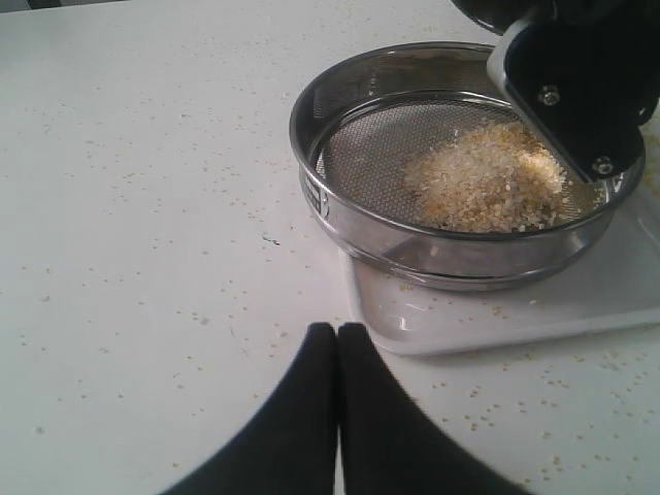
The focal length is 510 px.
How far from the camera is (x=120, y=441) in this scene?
0.239 metres

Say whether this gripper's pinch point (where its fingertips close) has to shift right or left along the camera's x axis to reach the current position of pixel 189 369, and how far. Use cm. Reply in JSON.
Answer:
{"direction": "left", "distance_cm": 7.4}

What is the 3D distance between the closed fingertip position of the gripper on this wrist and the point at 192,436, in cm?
15.1

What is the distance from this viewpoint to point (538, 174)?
32.0cm

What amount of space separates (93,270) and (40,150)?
0.162m

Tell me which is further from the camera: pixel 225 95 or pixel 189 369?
pixel 225 95

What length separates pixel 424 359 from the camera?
26.3 centimetres

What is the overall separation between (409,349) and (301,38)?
0.383 m

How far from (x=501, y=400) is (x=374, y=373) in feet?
0.593

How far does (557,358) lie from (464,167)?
0.407 ft

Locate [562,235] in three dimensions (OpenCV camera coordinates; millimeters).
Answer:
(114, 5, 250)

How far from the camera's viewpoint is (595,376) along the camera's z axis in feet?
0.824

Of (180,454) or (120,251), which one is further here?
(120,251)

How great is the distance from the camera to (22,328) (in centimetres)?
29.0

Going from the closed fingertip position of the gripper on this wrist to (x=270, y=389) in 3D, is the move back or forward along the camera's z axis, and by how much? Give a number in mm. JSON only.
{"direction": "forward", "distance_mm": 133}

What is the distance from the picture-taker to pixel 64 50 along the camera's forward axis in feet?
1.801

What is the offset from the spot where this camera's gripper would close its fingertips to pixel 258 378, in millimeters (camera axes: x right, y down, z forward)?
(-37, 46, 137)

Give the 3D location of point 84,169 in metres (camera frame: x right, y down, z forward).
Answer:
(-0.189, -0.042, 0.395)

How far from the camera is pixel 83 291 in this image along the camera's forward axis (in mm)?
306

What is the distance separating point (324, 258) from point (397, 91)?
160 mm

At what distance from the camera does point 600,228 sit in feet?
0.890

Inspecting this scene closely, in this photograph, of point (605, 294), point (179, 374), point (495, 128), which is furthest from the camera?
point (495, 128)

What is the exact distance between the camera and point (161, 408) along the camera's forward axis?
0.249 metres

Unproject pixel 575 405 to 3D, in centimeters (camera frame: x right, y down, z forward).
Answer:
(11.6, 8.5, 24.1)

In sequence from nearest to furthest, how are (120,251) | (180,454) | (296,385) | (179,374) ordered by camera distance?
(296,385)
(180,454)
(179,374)
(120,251)

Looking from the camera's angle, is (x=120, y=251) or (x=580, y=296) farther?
(x=120, y=251)

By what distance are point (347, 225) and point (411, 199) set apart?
0.064 metres
